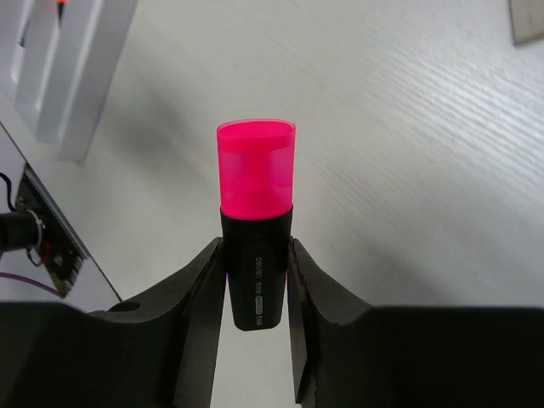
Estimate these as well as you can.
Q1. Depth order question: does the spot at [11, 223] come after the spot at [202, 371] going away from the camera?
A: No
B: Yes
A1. B

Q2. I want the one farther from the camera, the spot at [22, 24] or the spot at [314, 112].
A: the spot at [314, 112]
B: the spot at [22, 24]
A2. B

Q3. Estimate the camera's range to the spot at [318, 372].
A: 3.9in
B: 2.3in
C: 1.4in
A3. B

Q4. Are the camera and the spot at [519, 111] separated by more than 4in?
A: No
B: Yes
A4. B

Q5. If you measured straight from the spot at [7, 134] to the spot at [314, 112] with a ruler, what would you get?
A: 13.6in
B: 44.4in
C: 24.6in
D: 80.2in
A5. C

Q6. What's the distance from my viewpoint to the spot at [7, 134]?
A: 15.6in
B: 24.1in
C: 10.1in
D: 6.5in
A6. B

